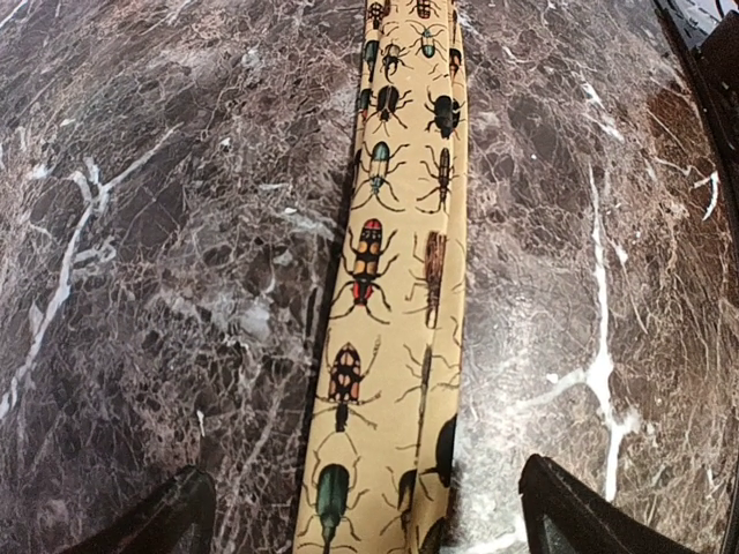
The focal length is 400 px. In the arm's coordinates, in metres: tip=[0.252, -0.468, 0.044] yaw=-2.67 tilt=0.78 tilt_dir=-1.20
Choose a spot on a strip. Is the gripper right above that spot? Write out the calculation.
Strip: at (370, 534)
Going straight down, the gripper lands at: (363, 478)
Error right in the image ≈ 0.002 m
Error up in the image ≈ -0.018 m
Image right, in the arm's axes = (cos(yaw), sin(yaw)) = (cos(-2.67), sin(-2.67)) = (-0.891, -0.454)
Image up, in the arm's axes = (-sin(yaw), cos(yaw)) = (0.454, -0.891)
Move = error right × image right + error up × image up = 0.002 × (-0.891, -0.454) + (-0.018) × (0.454, -0.891) = (-0.010, 0.015) m
Target = tip + move = (0.252, -0.468) + (-0.010, 0.015) = (0.242, -0.453) m
Length of the move = √((-0.010)² + 0.015²) = 0.018 m
Lined up (within 0.02 m)? 0.018 < 0.02, so yes
